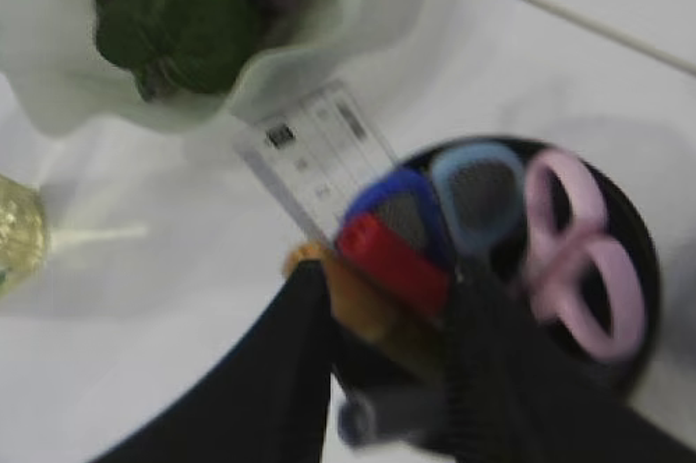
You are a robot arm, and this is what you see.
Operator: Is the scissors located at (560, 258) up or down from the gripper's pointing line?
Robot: down
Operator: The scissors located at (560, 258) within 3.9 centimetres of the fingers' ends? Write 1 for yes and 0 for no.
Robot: 0
